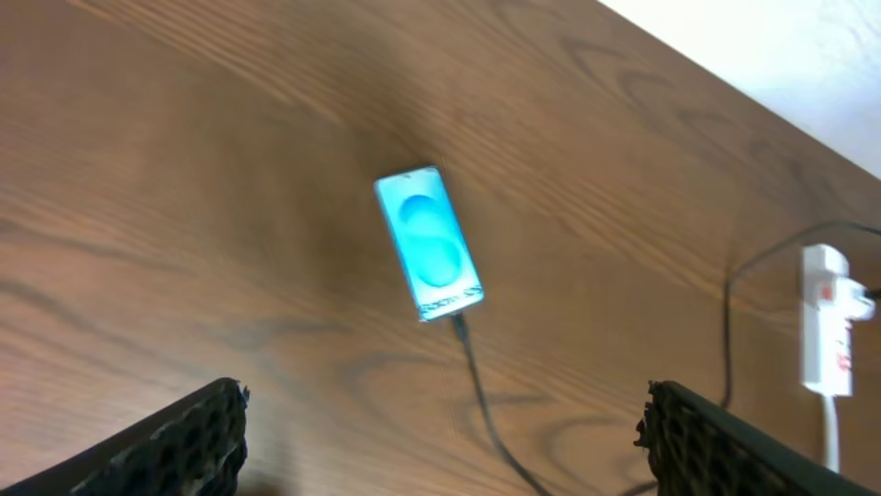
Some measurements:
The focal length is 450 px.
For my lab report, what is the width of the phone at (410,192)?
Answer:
0.068 meters
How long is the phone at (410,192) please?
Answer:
0.145 meters
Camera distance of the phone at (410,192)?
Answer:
0.444 meters
